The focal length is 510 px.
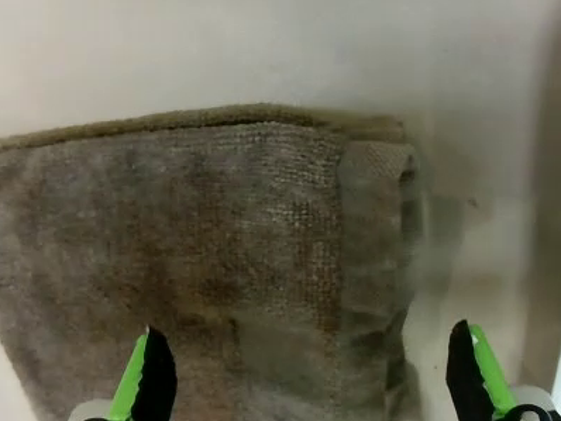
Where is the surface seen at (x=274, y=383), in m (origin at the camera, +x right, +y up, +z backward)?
(-0.002, -0.058, -0.166)

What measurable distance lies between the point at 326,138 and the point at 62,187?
8.6 cm

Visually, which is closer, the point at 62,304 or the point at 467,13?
the point at 467,13

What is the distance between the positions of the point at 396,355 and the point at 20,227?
13.4 cm

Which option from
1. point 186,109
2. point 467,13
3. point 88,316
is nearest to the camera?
point 467,13

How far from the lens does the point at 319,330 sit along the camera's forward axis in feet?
0.50

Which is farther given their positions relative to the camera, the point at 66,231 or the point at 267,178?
the point at 66,231

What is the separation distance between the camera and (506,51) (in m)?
0.13

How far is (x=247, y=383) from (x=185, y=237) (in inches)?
2.24

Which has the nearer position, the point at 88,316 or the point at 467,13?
the point at 467,13

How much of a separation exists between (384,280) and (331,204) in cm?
2.7

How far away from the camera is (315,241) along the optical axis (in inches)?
5.61

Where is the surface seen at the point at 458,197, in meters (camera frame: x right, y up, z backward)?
(0.054, 0.004, -0.151)

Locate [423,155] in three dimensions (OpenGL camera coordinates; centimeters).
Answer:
(4.2, 1.6, -14.8)

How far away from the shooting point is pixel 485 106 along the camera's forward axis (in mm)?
140

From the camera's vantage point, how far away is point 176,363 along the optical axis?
0.577 feet

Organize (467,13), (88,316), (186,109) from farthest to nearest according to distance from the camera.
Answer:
(88,316)
(186,109)
(467,13)

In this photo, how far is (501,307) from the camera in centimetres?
16.3

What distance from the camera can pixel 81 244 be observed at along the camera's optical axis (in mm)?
162

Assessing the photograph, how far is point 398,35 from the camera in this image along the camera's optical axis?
136mm

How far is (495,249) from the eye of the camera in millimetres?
156

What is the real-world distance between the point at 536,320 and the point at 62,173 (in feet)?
0.55

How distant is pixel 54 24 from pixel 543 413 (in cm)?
17.2
